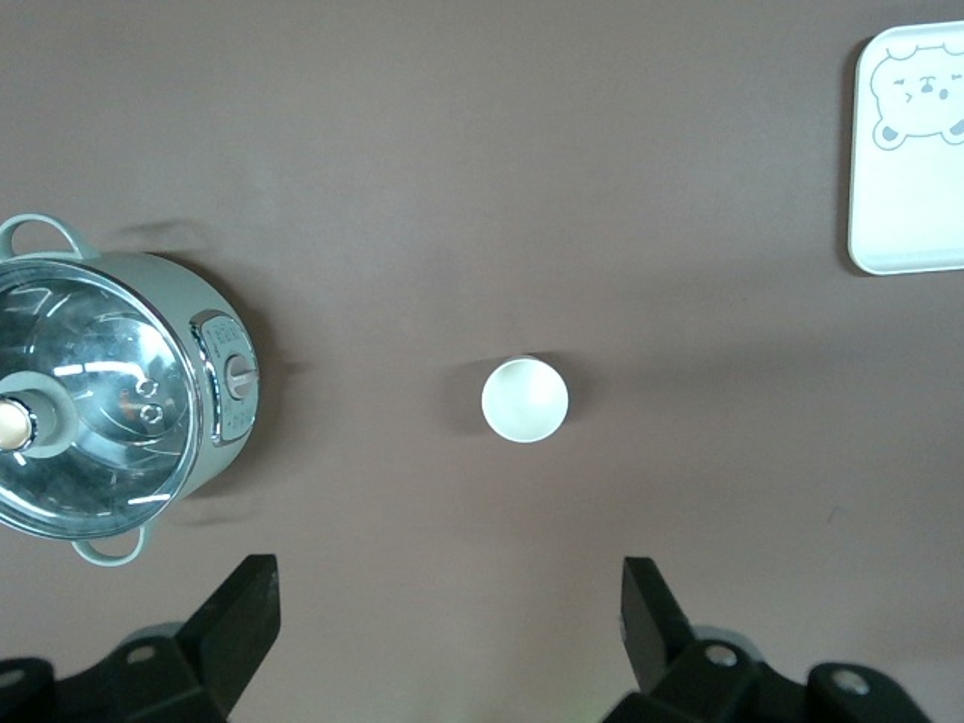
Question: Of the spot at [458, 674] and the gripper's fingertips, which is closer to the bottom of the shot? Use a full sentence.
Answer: The spot at [458, 674] is closer to the bottom edge than the gripper's fingertips.

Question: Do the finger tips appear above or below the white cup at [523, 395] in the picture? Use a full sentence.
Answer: The finger tips appear below the white cup at [523, 395] in the picture.

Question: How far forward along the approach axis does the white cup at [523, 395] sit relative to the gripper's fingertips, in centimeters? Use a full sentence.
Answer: The white cup at [523, 395] lies ahead of the gripper tips, along the gripper axis, by 41.9 cm.

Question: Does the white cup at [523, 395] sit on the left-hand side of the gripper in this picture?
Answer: no

